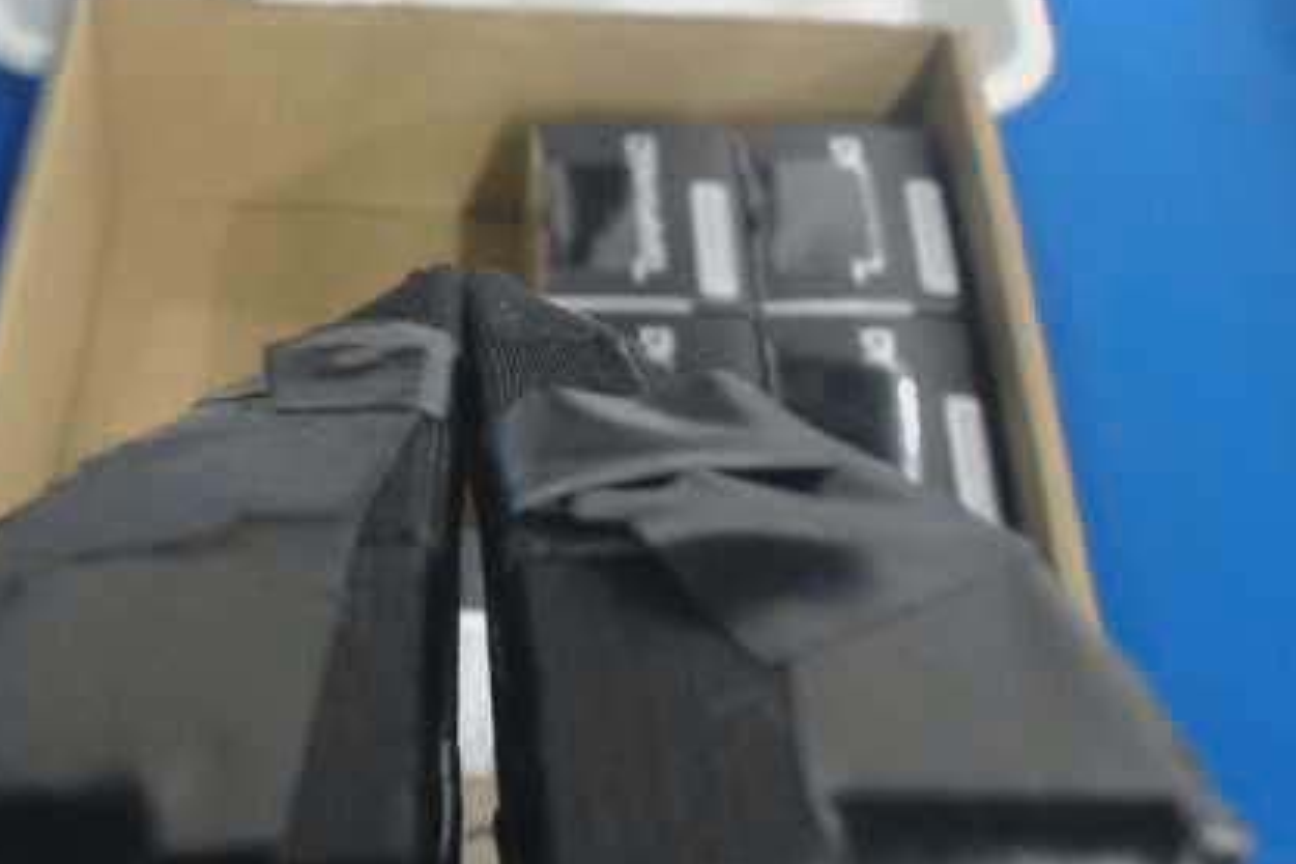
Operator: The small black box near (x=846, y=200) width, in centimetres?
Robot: 4.6 centimetres
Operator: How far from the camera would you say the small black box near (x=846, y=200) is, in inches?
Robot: 17.8 inches
